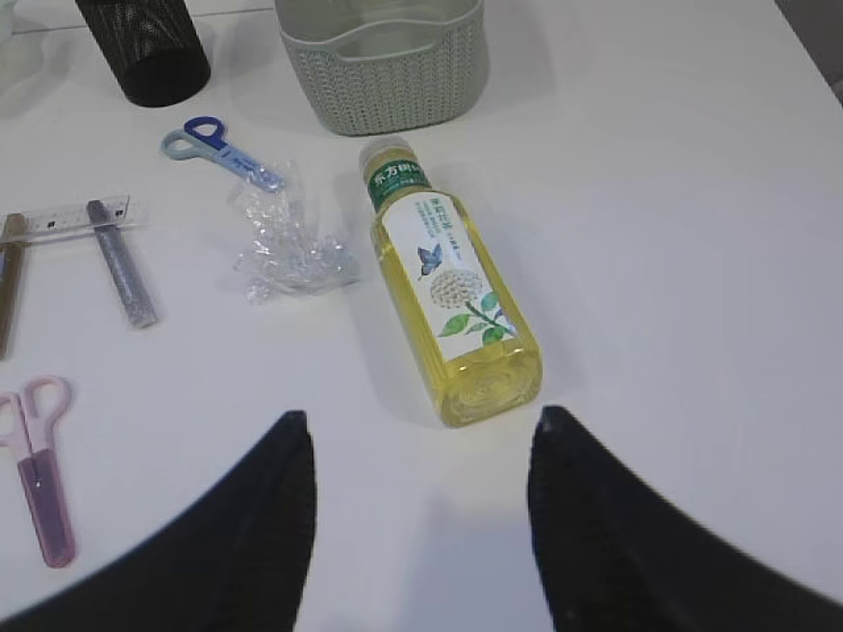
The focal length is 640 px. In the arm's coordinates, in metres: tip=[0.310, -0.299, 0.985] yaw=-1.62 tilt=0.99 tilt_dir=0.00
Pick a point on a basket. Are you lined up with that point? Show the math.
Basket: pixel (381, 65)
Where the gripper would land if lowered straight down: (448, 597)
Error right in the image: about -0.034 m
Error up in the image: about 0.337 m
Image right, in the arm's axes = (cos(yaw), sin(yaw)) = (cos(-1.62), sin(-1.62)) = (-0.049, -0.999)
Image up, in the arm's axes = (-sin(yaw), cos(yaw)) = (0.999, -0.049)
Move = error right * image right + error up * image up = -0.034 * (-0.049, -0.999) + 0.337 * (0.999, -0.049) = (0.338, 0.017) m
Goal = tip + move = (0.310, -0.299) + (0.338, 0.017) = (0.648, -0.282) m
Length of the move = sqrt(0.338^2 + 0.017^2) = 0.338 m
Lined up (within 0.02 m)? 0.338 >= 0.02, so no
